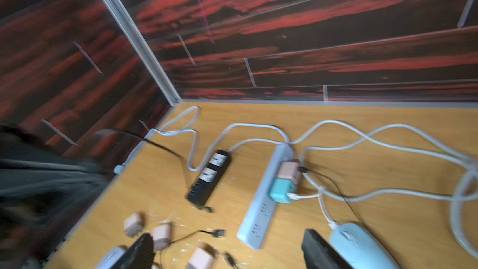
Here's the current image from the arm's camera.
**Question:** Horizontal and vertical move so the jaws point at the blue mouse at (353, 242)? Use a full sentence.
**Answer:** The move is 0.205 m to the right and 0.193 m down.

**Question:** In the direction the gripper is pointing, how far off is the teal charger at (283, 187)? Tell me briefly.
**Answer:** The teal charger at (283, 187) is 0.231 m ahead.

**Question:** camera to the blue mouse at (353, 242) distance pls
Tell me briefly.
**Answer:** Close to 0.302 m.

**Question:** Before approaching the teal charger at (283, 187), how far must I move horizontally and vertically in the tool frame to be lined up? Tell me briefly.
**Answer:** Move 0.116 m to the right and 0.170 m down.

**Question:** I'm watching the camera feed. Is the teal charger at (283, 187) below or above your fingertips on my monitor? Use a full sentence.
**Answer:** In the photo, the teal charger at (283, 187) is above the fingertips.

